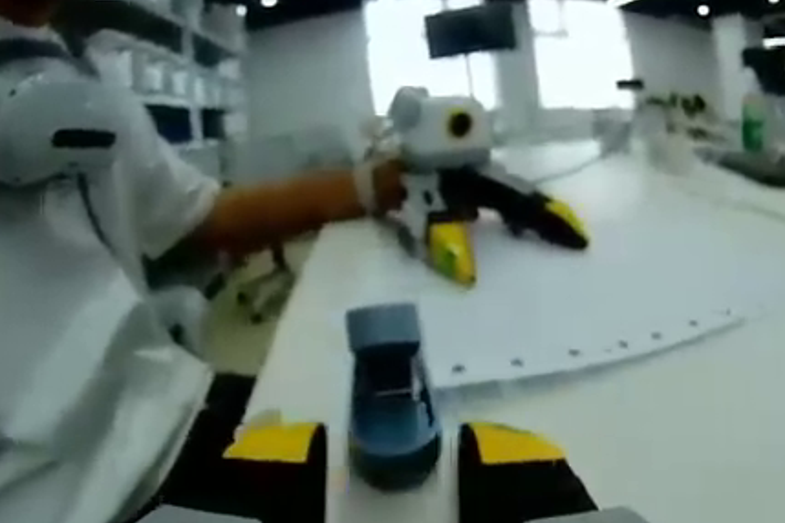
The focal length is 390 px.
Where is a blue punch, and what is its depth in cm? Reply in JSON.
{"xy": [394, 426], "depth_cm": 10.8}
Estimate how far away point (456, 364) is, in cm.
16.7
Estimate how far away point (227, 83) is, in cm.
309.1
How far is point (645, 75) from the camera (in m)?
3.967
